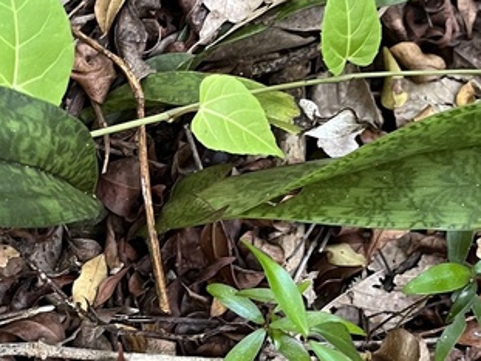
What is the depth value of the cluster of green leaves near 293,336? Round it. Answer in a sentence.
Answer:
From the lens, the cluster of green leaves near 293,336 is about 0.46m away.
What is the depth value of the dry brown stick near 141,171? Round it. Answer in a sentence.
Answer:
From the lens, the dry brown stick near 141,171 is about 0.47m away.
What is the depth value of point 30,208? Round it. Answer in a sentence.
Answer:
From the lens, point 30,208 is about 0.41m away.
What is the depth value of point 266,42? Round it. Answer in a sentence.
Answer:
From the lens, point 266,42 is about 0.52m away.
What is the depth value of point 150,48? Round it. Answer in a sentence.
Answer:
From the lens, point 150,48 is about 0.51m away.
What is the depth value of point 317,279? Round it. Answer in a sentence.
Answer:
From the lens, point 317,279 is about 0.52m away.
